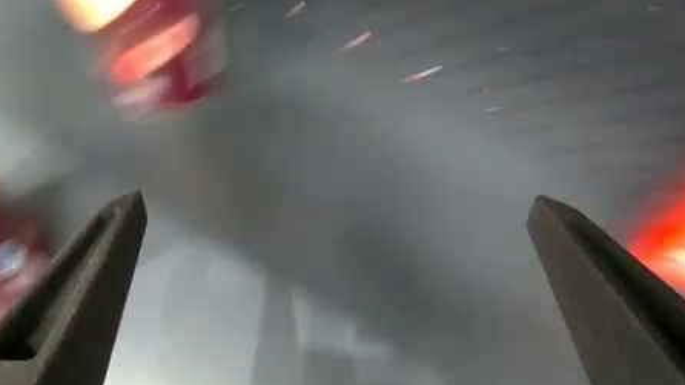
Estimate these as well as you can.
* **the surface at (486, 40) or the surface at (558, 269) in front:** surface at (558, 269)
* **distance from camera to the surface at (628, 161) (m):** 0.32
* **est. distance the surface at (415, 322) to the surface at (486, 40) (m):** 0.18
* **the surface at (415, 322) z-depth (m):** 0.27
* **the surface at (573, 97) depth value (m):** 0.32
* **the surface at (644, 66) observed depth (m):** 0.29
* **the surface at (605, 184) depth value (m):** 0.33
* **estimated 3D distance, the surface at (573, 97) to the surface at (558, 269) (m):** 0.24
